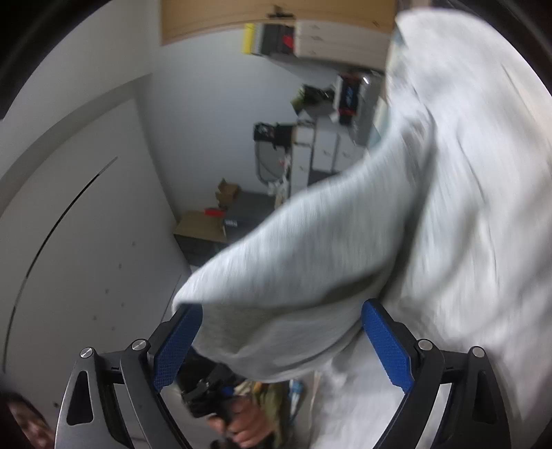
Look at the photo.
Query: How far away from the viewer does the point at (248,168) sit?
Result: 2.15 metres
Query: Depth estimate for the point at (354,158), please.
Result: 1.40 metres
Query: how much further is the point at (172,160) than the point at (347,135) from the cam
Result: 0.90 metres
